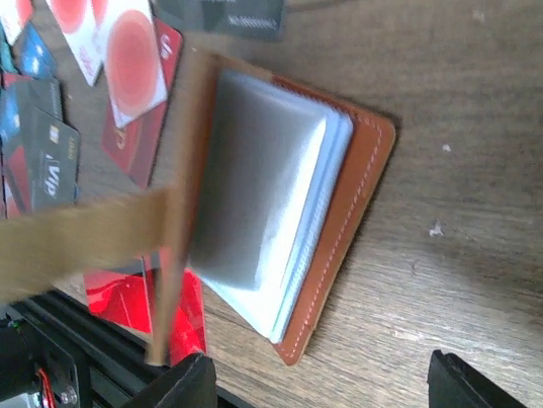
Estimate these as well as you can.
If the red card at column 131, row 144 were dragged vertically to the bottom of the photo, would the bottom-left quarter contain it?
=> yes
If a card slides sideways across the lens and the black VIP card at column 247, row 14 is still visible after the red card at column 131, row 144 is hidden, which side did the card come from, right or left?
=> left
